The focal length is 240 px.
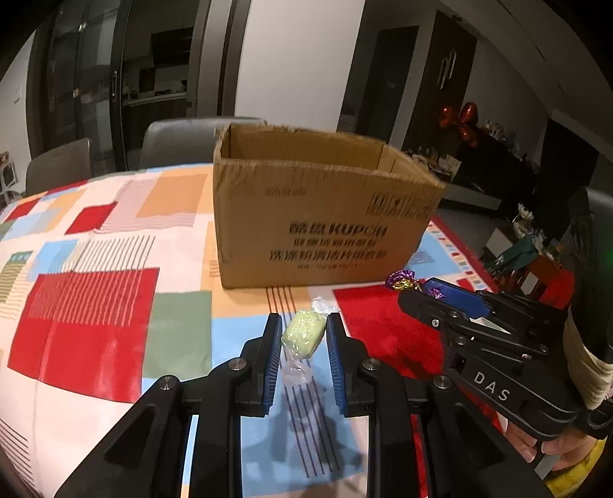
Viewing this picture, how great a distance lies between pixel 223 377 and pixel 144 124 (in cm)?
353.1

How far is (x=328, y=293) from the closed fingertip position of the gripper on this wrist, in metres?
0.152

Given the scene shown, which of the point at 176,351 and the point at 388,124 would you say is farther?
the point at 388,124

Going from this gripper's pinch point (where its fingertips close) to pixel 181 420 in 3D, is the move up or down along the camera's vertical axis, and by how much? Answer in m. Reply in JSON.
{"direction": "down", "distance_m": 0.018}

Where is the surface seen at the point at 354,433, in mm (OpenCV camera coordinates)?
(44, 151, 163)

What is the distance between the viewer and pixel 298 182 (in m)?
0.179

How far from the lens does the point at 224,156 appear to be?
225mm

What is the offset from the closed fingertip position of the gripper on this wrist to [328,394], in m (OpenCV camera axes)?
(0.023, 0.087, 0.059)

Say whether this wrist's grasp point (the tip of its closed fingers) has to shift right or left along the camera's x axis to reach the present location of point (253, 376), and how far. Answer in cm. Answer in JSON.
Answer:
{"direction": "left", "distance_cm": 1.8}

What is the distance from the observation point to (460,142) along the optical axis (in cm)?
196.0

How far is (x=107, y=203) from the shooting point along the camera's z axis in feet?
1.136

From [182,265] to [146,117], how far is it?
330.2 centimetres

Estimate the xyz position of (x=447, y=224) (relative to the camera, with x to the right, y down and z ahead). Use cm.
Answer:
(152.0, -38.6, 214.6)

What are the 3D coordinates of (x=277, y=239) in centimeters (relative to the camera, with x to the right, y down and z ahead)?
(-2.4, -2.0, 21.7)

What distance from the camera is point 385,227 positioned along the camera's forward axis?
23.3 centimetres

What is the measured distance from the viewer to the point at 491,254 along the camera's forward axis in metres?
1.551

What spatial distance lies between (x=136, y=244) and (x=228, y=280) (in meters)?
0.174

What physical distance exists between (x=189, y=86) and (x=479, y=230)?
3.169 m

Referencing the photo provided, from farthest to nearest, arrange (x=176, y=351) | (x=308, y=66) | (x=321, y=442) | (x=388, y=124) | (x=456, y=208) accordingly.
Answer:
(x=456, y=208) > (x=388, y=124) > (x=308, y=66) > (x=176, y=351) > (x=321, y=442)

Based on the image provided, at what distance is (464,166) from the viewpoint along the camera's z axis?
2.226 m

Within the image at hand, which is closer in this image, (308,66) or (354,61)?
(308,66)

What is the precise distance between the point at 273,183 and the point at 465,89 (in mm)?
3019

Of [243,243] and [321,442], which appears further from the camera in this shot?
[243,243]

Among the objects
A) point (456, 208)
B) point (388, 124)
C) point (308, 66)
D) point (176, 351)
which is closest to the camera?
point (176, 351)

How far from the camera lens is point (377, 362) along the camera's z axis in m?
0.078

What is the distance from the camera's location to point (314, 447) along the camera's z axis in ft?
0.493

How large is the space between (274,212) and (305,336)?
4.60 inches
